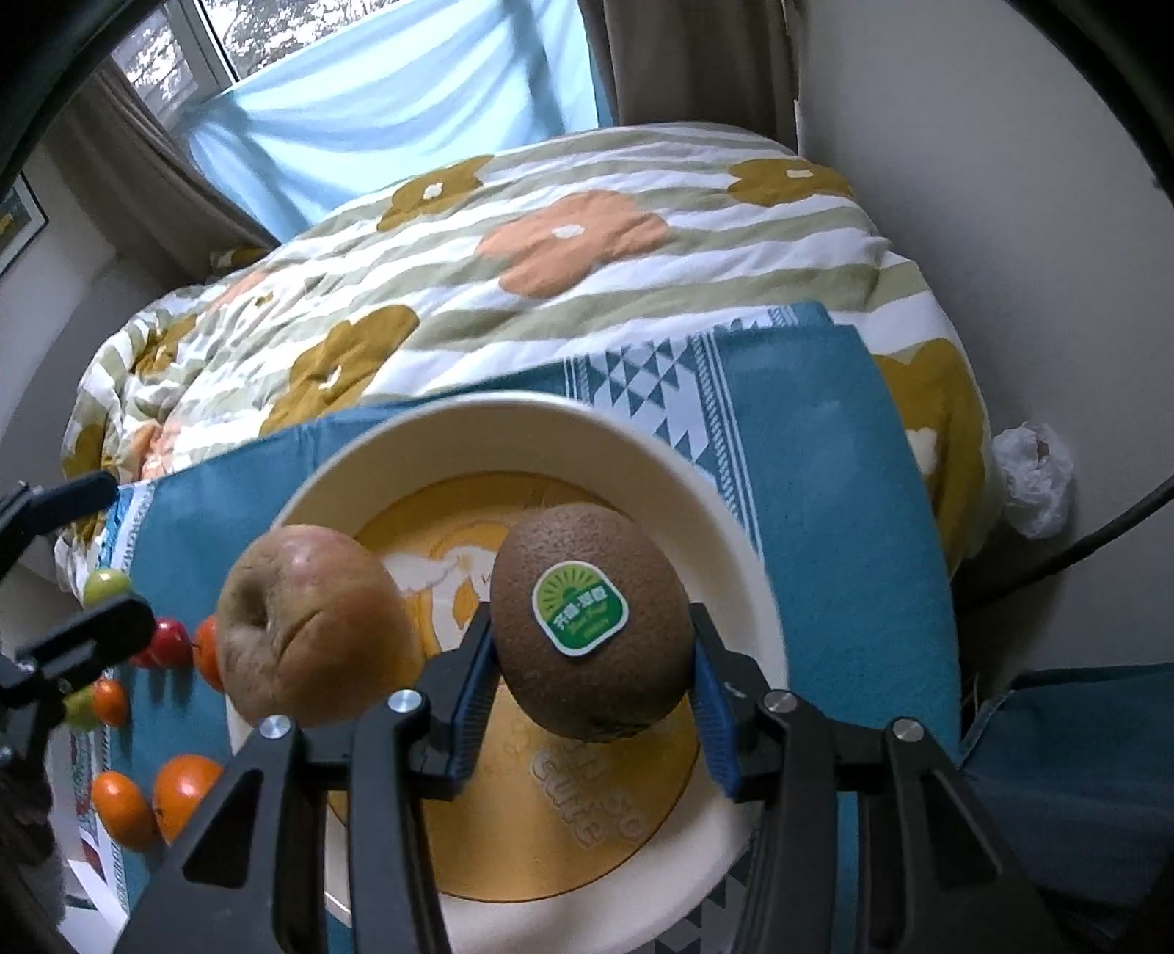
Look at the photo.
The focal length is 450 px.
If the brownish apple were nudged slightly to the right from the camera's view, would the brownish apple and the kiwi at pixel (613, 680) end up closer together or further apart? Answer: closer together
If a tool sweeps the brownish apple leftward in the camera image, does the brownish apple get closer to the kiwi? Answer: no
